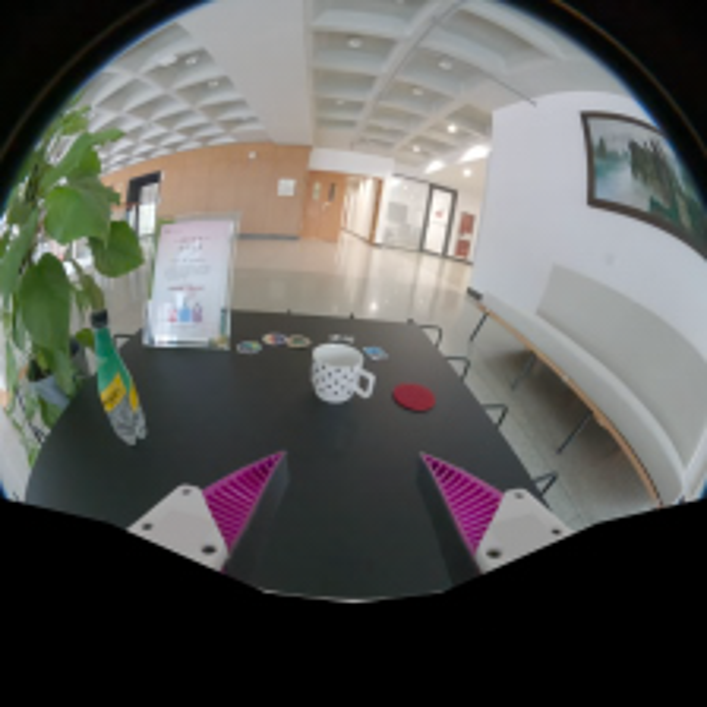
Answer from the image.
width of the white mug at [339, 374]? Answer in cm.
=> Around 10.5 centimetres.
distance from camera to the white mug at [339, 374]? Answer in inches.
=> Around 18.2 inches.
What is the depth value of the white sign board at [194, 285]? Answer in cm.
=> Around 56.8 centimetres.
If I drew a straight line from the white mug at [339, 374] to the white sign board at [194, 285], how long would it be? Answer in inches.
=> Around 16.6 inches.
